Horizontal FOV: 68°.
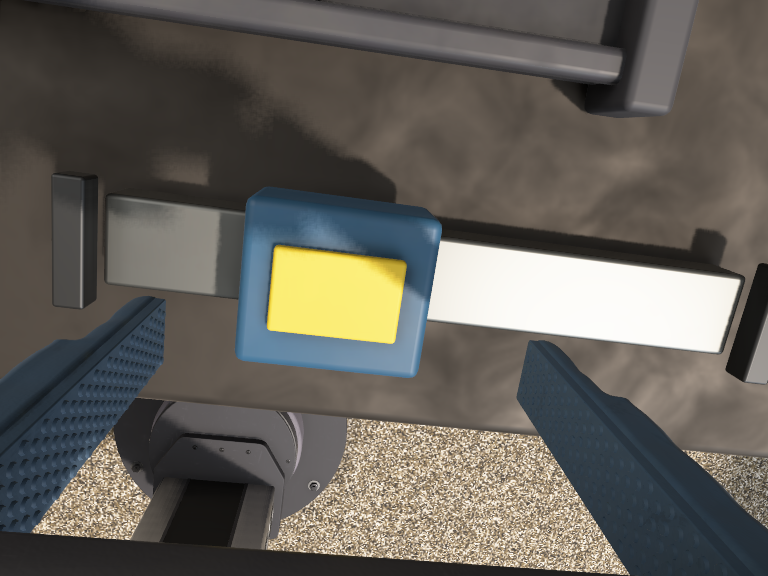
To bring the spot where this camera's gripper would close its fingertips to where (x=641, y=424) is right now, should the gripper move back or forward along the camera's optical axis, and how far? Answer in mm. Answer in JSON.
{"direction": "back", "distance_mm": 56}

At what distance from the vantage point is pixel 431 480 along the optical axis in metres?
1.311

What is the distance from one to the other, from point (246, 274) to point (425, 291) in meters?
0.083

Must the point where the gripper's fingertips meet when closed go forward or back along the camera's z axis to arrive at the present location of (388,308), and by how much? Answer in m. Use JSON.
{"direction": "forward", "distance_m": 0.056}

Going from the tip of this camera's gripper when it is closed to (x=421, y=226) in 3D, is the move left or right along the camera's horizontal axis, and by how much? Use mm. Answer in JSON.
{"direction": "right", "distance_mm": 30}

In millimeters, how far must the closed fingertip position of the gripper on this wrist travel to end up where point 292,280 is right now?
63

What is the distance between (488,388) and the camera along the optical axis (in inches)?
14.74

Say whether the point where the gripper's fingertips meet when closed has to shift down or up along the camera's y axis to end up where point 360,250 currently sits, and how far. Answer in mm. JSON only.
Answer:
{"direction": "up", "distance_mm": 40}

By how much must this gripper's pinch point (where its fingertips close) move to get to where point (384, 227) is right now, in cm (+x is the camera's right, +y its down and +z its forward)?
(1.3, -5.0, 5.2)

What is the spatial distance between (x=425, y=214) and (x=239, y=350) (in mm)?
109

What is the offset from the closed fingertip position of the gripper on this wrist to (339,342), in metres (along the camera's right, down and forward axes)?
(-0.009, 0.003, 0.066)

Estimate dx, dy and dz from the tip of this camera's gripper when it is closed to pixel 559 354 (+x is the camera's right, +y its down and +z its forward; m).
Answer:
(0.073, 0.000, -0.010)

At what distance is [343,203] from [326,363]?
0.077 meters

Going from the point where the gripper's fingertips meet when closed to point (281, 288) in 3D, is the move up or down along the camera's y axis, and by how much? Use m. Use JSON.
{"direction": "up", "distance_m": 0.022}

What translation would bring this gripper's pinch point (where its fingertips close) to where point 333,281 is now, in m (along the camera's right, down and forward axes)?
(-0.010, -0.026, 0.051)

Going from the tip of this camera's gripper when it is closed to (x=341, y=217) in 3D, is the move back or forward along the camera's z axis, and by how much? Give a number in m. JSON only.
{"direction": "forward", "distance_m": 0.050}

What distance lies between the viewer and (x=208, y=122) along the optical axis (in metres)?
0.320

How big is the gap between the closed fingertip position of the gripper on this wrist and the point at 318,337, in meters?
0.067

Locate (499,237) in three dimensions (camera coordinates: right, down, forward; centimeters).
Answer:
(6.9, -3.0, 34.1)

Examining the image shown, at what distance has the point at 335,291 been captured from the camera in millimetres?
259
